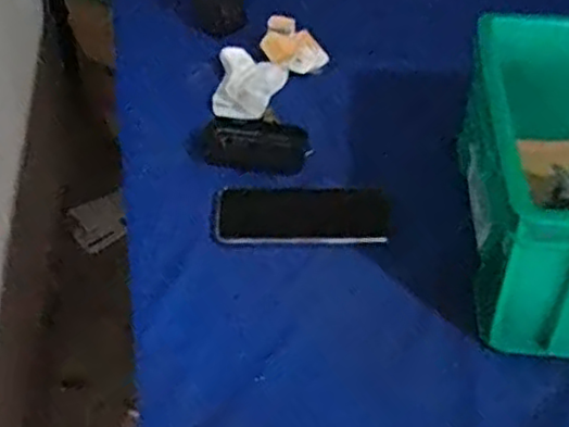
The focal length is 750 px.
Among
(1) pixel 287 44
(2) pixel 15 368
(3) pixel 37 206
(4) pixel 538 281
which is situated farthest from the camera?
(3) pixel 37 206

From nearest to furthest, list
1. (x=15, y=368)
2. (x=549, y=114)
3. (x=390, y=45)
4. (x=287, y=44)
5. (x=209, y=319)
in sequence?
(x=209, y=319), (x=549, y=114), (x=287, y=44), (x=390, y=45), (x=15, y=368)

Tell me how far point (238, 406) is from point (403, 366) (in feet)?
0.440

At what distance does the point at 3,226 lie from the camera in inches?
47.91

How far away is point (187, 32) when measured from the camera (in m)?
0.971

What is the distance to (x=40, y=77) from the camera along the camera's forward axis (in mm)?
1647

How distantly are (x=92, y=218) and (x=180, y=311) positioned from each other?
3.557 ft

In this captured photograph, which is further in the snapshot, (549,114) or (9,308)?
(9,308)

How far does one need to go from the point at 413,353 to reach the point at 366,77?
1.825 feet

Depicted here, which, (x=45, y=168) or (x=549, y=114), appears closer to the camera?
(x=549, y=114)

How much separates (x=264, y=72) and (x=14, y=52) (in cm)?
90.3

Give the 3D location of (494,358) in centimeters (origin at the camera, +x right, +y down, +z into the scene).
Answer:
(16.4, 11.3, 60.0)

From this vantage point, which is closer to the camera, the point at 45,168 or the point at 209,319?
the point at 209,319

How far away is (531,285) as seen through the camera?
56.1cm

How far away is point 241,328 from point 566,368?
0.839ft

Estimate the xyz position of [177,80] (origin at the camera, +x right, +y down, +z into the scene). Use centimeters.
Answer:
(-13.0, -16.1, 90.3)

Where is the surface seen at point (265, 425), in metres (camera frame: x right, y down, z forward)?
(-0.014, 0.157, 0.559)

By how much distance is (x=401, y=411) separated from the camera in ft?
1.863

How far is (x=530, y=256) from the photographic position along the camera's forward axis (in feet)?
1.777

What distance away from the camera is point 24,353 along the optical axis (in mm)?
1420

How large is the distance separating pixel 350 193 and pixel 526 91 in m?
0.223

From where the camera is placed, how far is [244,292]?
0.651 metres

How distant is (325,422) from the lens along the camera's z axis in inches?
22.10
